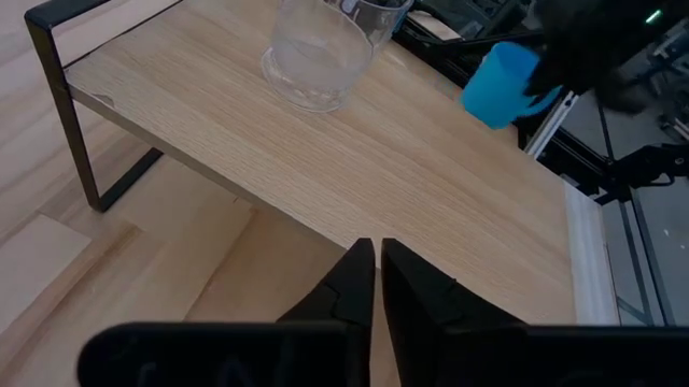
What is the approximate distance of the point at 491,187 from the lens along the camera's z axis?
0.29 m

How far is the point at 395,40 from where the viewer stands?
2.062ft

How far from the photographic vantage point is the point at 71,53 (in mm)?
337

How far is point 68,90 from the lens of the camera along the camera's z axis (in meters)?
0.17

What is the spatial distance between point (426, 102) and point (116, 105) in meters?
0.23

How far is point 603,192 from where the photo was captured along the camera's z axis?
667 millimetres

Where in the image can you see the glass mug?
(322, 48)

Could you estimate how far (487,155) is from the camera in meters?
0.31

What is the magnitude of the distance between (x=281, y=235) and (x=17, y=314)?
0.19 metres

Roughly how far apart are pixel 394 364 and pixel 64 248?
0.29 m

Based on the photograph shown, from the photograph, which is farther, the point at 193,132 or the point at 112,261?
the point at 112,261

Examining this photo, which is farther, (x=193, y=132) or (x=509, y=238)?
(x=509, y=238)

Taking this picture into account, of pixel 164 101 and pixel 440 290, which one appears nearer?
pixel 440 290

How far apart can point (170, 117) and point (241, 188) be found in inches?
2.14

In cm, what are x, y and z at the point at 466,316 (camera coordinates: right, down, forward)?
(2.0, 2.0, 5.9)

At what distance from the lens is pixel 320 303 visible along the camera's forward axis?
0.213 feet

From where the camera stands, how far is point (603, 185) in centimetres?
66.1

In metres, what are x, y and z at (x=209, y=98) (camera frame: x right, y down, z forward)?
(-0.081, -0.058, 0.205)
